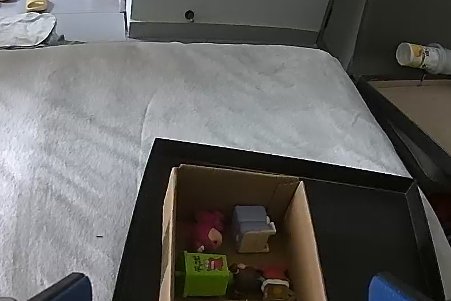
[request] Direction check: does moving the green block toy to the shallow black tray located at (375, 216) mean going left or right in the image?
[reply] Right.
[request] I need the green block toy at the cardboard box located at (309, 245). Do I move it left or right in the picture?
[reply] Right.
[request] Going by the photo, to move the shallow black tray located at (375, 216) to where the dark-headed figurine is, would you go right or left?
[reply] Left.
